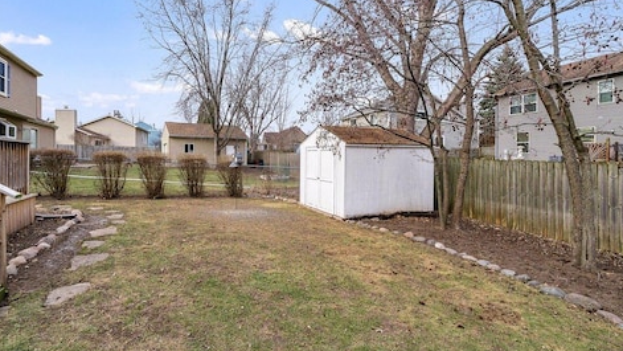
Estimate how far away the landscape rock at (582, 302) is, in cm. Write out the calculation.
Edges: (566, 294), (600, 309)
Real size: about 37.3 cm
Size in pixels = sqrt((600 - 566)^2 + (309 - 294)^2) = 37 px
Focal length: about 370 px
Depth = focal length * real size / size in pixels = 370 * 37.3 / 37 = 373.0 cm
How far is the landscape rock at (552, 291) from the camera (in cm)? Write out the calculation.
Edges: (539, 287), (565, 294)
Real size: about 29.8 cm
Size in pixels = sqrt((565 - 539)^2 + (294 - 287)^2) = 27 px
Depth = focal length * real size / size in pixels = 370 * 29.8 / 27 = 408.4 cm
